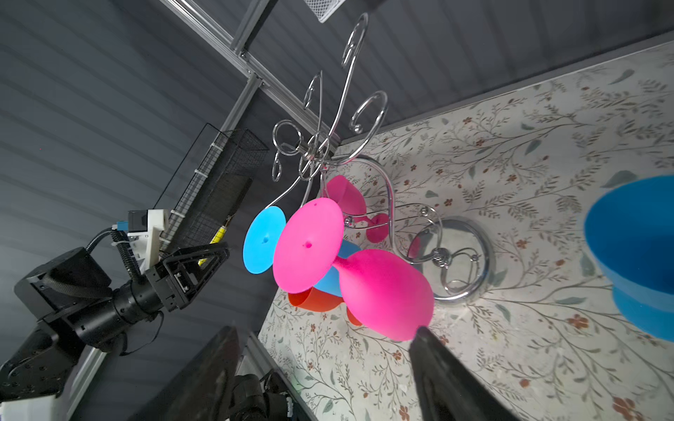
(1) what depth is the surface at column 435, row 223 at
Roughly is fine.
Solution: Depth: 45 cm.
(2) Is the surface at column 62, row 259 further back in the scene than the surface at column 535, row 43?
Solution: no
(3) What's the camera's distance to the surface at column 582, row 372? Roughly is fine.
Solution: Approximately 26 cm.
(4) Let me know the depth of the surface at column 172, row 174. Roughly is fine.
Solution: 67 cm or so.
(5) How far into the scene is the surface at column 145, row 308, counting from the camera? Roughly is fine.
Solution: About 34 cm from the camera.
